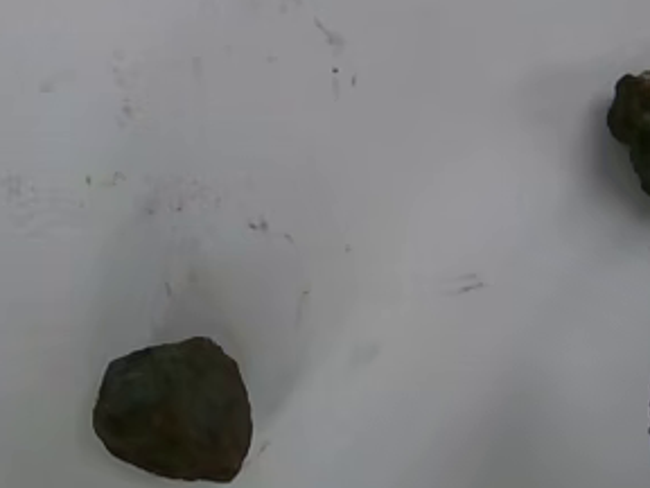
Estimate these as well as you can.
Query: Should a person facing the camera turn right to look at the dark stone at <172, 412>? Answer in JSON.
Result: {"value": "yes"}
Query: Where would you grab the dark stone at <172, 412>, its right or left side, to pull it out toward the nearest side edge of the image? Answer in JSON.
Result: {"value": "left"}
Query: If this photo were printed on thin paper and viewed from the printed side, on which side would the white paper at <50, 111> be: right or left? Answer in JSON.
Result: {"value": "left"}
